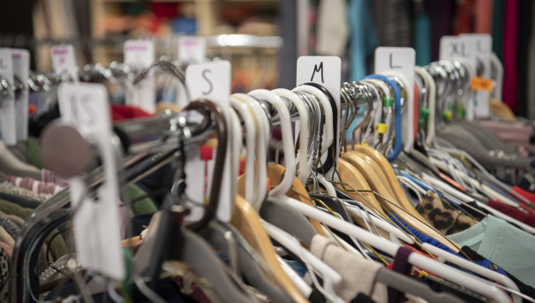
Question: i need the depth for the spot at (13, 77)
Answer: 59.3 in

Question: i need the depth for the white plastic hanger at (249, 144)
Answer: 39.9 in

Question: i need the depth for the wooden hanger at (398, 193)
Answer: 48.4 in

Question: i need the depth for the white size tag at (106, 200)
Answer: 35.1 in

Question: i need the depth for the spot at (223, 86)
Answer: 38.4 in

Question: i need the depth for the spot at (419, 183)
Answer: 51.5 in

